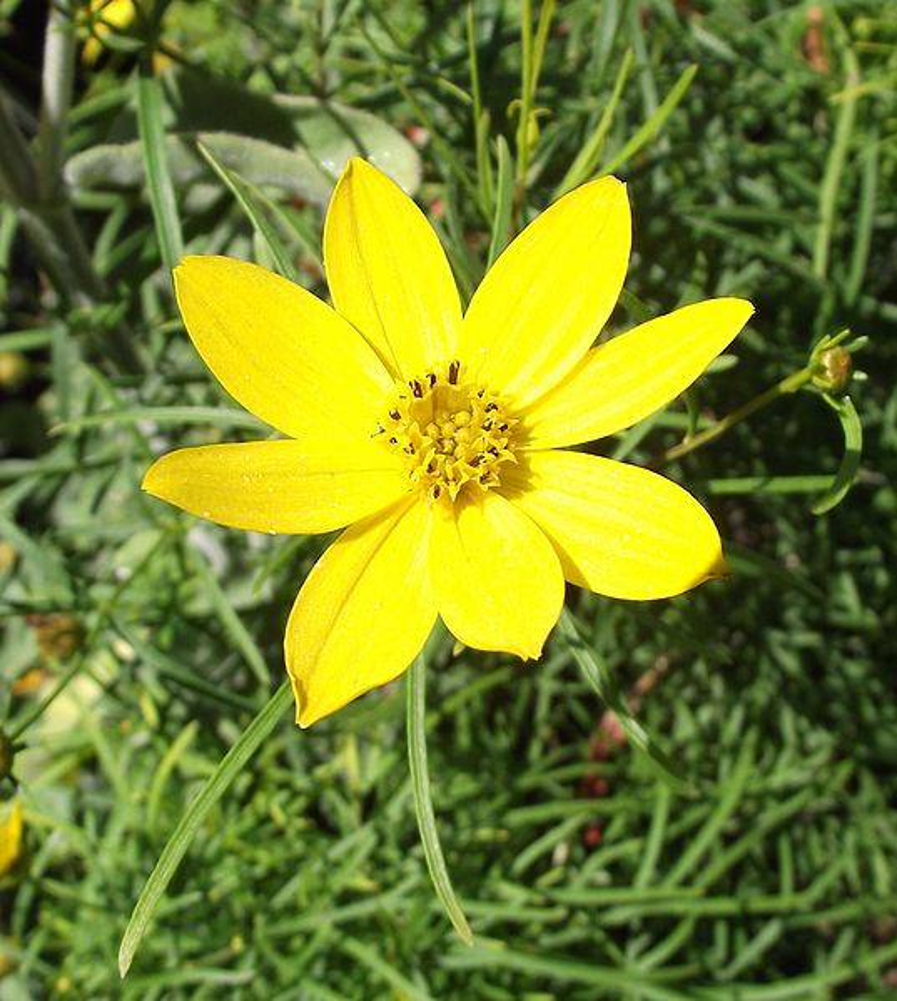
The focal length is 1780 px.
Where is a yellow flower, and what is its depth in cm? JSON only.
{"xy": [445, 430], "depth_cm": 14.9}
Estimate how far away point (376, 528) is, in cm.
14.4
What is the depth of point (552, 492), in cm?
14.7
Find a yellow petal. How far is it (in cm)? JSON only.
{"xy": [279, 483], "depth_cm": 13.9}
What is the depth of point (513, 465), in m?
0.151
